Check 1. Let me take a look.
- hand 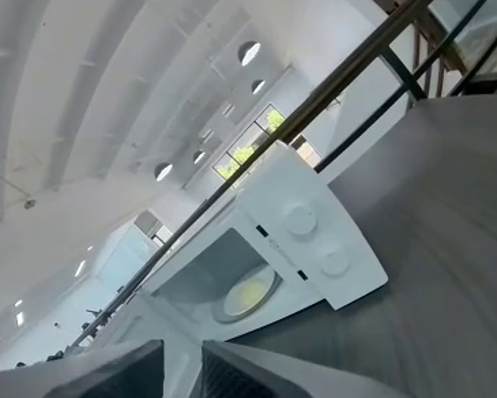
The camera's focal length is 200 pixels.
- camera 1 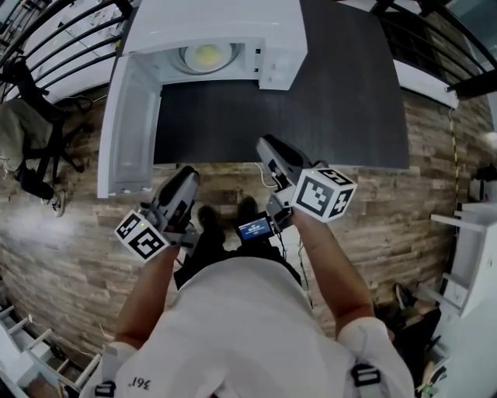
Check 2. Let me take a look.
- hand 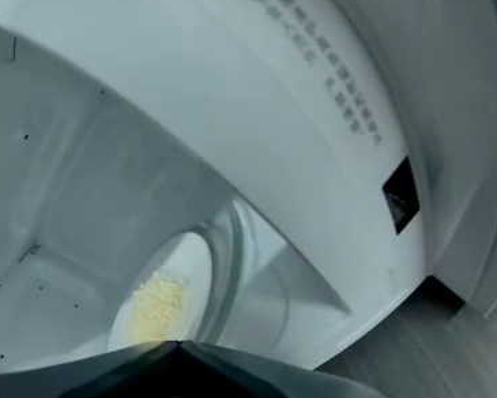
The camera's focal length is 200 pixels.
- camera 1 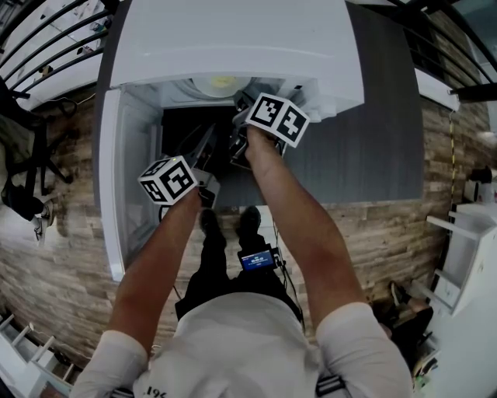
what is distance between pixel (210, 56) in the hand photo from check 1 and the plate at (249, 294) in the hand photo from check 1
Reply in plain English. Taking depth into account, pixel (210, 56) in the hand photo from check 1 and the plate at (249, 294) in the hand photo from check 1 are 17.8 ft apart.
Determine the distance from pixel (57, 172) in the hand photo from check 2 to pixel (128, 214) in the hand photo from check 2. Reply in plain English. Pixel (128, 214) in the hand photo from check 2 lies at a distance from pixel (57, 172) in the hand photo from check 2 of about 0.4 ft.
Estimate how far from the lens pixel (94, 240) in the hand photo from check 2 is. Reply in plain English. Pixel (94, 240) in the hand photo from check 2 has a depth from the camera of 0.8 ft.
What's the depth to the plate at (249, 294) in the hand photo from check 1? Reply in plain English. The plate at (249, 294) in the hand photo from check 1 is at a depth of 1.5 ft.
